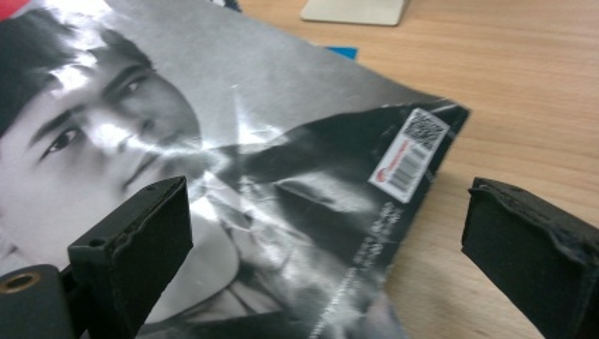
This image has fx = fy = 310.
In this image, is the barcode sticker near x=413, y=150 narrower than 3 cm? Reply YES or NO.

YES

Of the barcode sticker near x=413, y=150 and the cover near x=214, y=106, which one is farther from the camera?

the cover

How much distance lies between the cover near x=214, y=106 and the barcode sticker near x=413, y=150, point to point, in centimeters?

~8.6 cm

